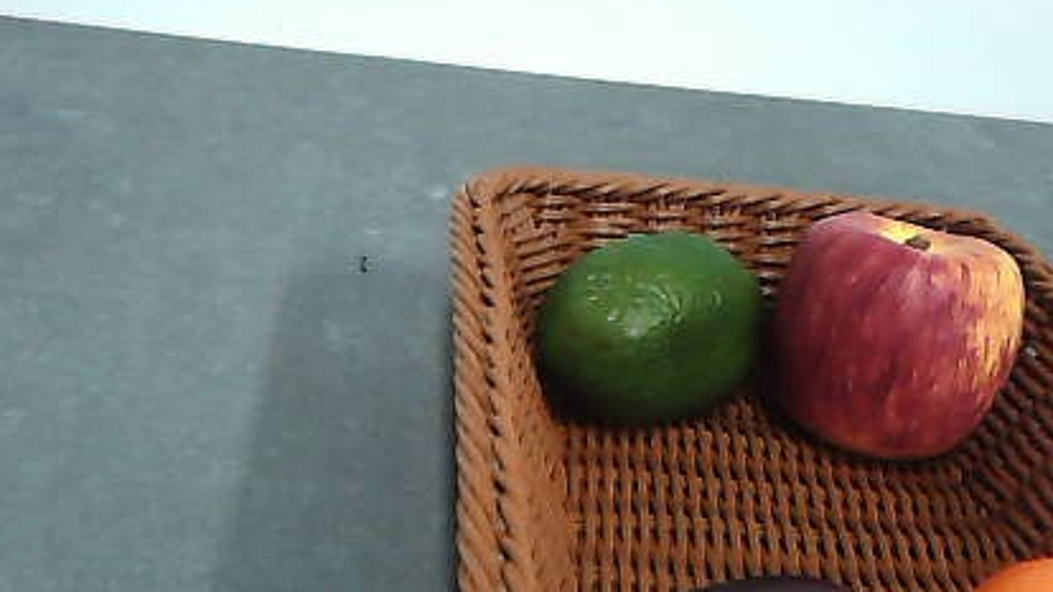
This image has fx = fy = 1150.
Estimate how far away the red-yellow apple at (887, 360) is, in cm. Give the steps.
Physical size ~ 7.0 cm
Edge pixels: (866, 454), (919, 226)
Size in the image = sqrt((919 - 866)**2 + (454 - 226)**2) = 234 px
Distance = focal length * physical size / size in the image = 1150 * 7.0 / 234 = 34.4 cm
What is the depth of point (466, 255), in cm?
34.0
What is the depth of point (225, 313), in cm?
42.5
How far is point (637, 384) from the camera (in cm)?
33.9
